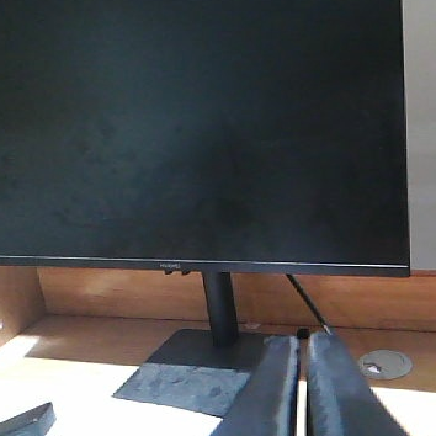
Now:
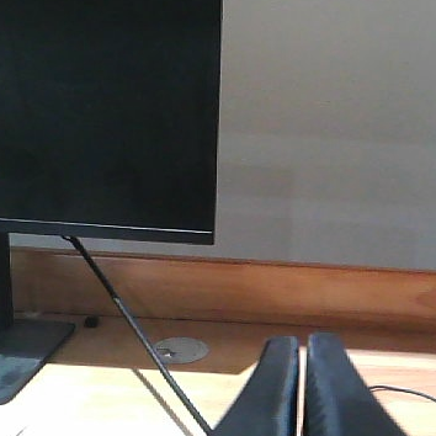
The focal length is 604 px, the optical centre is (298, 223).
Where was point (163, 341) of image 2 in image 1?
[368, 355]
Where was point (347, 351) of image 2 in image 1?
out of view
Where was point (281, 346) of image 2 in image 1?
on the gripper
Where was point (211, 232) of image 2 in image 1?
[406, 266]
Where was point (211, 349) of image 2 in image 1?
[414, 363]
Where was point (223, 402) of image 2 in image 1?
[430, 423]
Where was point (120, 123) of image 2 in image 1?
[314, 172]
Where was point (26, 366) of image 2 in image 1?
hidden
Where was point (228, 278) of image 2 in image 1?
[426, 291]
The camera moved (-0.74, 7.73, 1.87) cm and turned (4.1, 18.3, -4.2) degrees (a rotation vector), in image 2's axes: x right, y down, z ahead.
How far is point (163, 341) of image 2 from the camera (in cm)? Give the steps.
Same point in image 1: (368, 355)
Lens distortion: small
Without the rotation = (368, 355) rotated by (-4.1, -18.3, 4.2) degrees = (161, 402)
Parallax in y = 402 − 341 = 61 px
Pixels from centre = 402 − 223 = 179 px
Depth = (focal length × move down − pixels from centre × move ahead) / parallax = (604 × 7.73 − 179 × 1.87) / 61 = (4668.92 − 334.73) / 61 = 4334.19 / 61 = 71.1 cm
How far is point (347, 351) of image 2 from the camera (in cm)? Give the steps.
Same point in image 1: out of view, so can't triangulate
Depth ≈ 72.1 cm
